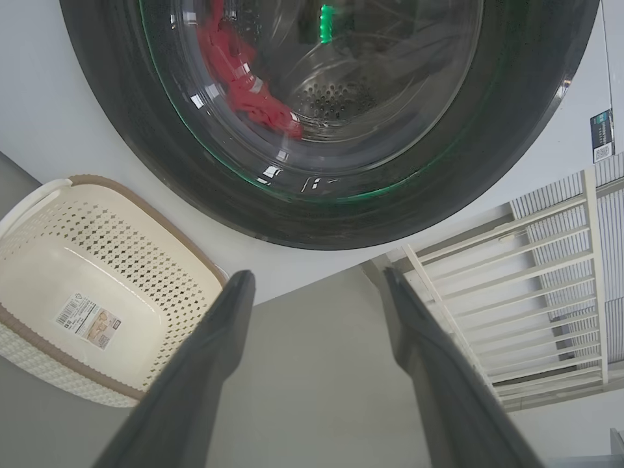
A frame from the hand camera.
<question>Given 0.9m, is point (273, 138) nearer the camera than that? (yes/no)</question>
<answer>Yes</answer>
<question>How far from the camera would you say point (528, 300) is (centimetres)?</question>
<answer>Point (528, 300) sits about 184.8cm away.</answer>
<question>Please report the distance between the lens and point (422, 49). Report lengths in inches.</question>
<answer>Roughly 13.9in from the viewpoint.</answer>
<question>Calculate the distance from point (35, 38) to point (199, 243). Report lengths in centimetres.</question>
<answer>My estimate is 31.8cm.</answer>
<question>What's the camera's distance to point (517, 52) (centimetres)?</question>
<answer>Around 30.2cm.</answer>
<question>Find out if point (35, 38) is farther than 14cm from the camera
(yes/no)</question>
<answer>Yes</answer>
